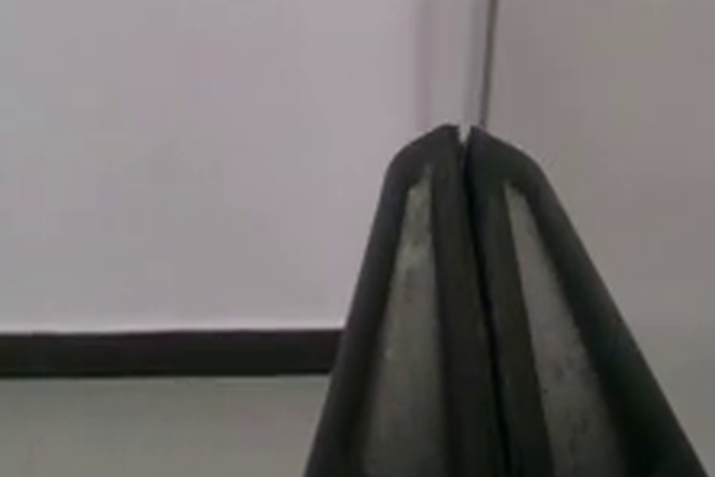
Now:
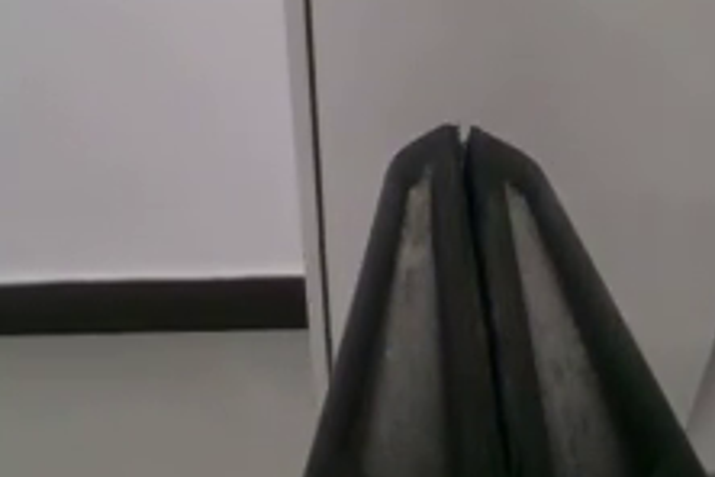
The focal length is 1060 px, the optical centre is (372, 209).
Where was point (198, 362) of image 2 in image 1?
[298, 406]
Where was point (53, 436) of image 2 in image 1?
[168, 475]
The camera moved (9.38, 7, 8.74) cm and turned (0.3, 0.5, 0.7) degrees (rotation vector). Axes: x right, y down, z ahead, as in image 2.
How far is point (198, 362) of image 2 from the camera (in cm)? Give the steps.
Match in image 1: (298, 406)
Lens distortion: small
With the camera's turn undone = (298, 406) rotated by (-0.3, -0.5, -0.7) degrees = (291, 413)
Shift in x = 291 - 198 = 93 px
Pixels from centre = 291 - 372 = -81 px
Depth = (focal length * move right - pixels from centre * move ahead) / shift = (1060 * 9.38 - (-81) * 8.74) / 93 = (9942.8 - (-707.94)) / 93 = 10650.74 / 93 = 114.5 cm
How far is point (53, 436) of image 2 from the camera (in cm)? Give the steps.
Match in image 1: (168, 475)
Lens distortion: small
With the camera's turn undone = (168, 475) rotated by (-0.3, -0.5, -0.7) degrees = (161, 484)
Shift in x = 161 - 53 = 108 px
Pixels from centre = 161 - 372 = -211 px
Depth = (focal length * move right - pixels from centre * move ahead) / shift = (1060 * 9.38 - (-211) * 8.74) / 108 = (9942.8 - (-1844.14)) / 108 = 11786.94 / 108 = 109.1 cm
